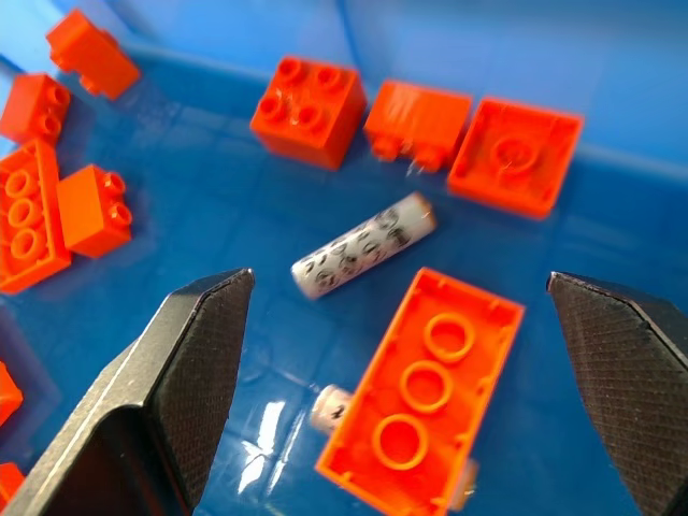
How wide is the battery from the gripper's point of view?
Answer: Something like 1.4 cm.
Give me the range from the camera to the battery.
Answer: Approximately 13.6 cm.
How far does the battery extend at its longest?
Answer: Approximately 4.9 cm.
